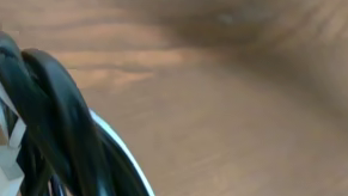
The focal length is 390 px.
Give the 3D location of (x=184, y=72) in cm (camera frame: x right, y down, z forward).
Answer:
(0.9, -2.2, 34.3)

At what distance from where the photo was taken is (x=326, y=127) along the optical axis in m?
0.423

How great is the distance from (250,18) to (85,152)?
1.223 ft

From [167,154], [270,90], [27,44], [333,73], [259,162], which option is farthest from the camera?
[333,73]

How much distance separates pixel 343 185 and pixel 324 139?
5.1 centimetres

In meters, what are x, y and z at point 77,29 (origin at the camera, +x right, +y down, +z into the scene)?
(-0.075, -0.053, 0.299)

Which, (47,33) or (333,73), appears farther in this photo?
(333,73)

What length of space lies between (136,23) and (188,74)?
0.063 m

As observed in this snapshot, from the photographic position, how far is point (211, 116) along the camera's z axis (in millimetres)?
341

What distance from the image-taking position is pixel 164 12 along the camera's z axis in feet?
1.163

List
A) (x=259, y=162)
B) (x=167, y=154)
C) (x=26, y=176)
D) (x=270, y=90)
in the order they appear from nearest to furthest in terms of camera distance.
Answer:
(x=26, y=176), (x=167, y=154), (x=259, y=162), (x=270, y=90)

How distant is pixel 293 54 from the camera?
43.8cm

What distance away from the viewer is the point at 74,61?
0.288 m

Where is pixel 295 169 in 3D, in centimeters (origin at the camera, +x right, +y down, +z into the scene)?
(11.6, 6.8, 37.5)

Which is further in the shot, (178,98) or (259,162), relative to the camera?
(259,162)

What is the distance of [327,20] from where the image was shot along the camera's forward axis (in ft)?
1.640

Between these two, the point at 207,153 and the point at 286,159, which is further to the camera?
the point at 286,159

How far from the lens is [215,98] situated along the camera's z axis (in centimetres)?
35.1

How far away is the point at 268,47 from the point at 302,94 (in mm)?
64

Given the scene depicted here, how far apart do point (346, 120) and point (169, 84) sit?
23.5 centimetres

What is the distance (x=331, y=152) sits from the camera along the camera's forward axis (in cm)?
41.4

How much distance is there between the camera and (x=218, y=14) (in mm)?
393
